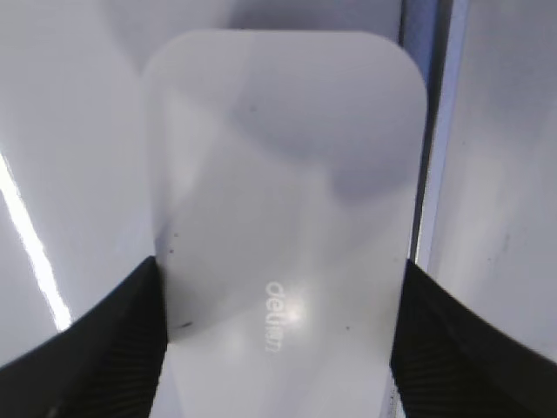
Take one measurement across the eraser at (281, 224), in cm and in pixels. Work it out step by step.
Actual size ≈ 6.0 cm
Edges: (155, 224), (412, 224)
Size in the image = 412 - 155 = 257 px
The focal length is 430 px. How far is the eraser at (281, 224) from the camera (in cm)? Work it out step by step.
Distance = focal length * actual size / size in the image = 430 * 6.0 / 257 = 10.0 cm
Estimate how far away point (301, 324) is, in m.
0.11
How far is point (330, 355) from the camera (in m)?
0.11
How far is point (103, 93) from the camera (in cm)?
12.8
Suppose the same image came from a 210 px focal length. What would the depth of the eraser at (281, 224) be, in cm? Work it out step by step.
Distance = focal length * actual size / size in the image = 210 * 6.0 / 257 = 4.9 cm
